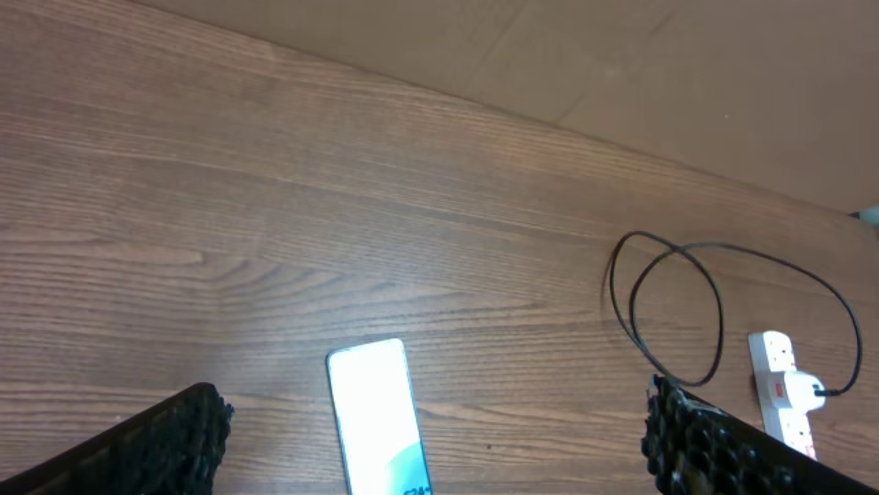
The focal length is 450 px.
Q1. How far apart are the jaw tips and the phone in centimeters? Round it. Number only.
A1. 35

